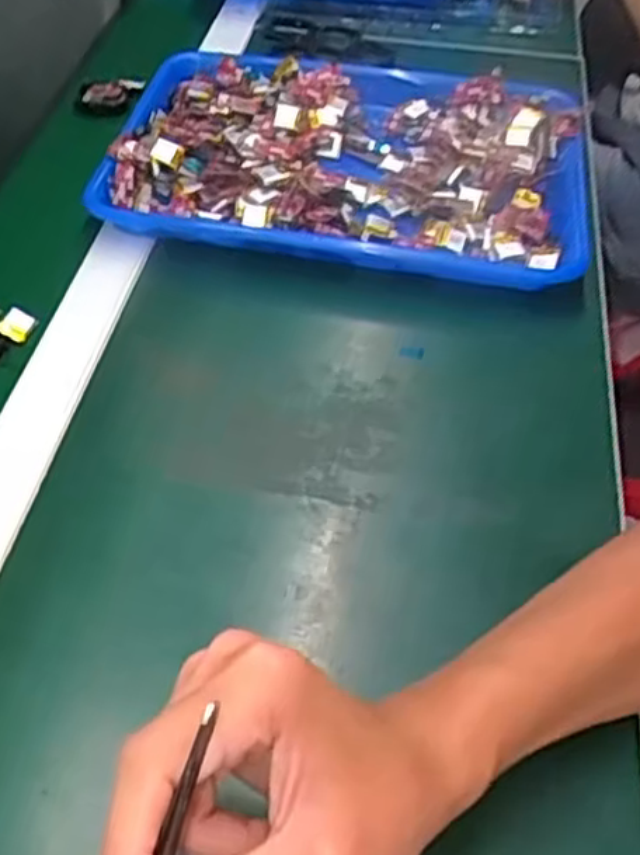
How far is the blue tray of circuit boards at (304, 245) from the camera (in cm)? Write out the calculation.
Endpoints: (90, 178), (593, 248)
Real span ≈ 38.0 cm
Span in pixels = sqrt((593 - 90)^2 + (248 - 178)^2) = 508 px
Focal length ≈ 910 px
Depth = focal length * real span / span in pixels = 910 * 38.0 / 508 = 68.1 cm
